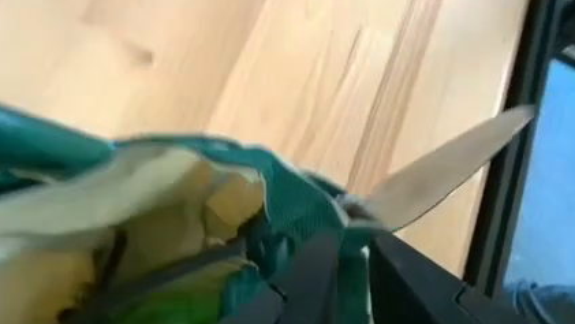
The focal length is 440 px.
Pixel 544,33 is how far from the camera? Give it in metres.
roughly 0.352 metres

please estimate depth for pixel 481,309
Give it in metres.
roughly 0.064 metres

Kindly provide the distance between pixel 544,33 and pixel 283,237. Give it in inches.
roughly 12.8 inches

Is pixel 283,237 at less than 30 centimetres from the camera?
yep

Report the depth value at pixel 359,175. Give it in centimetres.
roughly 29.3 centimetres

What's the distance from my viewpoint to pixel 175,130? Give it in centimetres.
roughly 27.5 centimetres

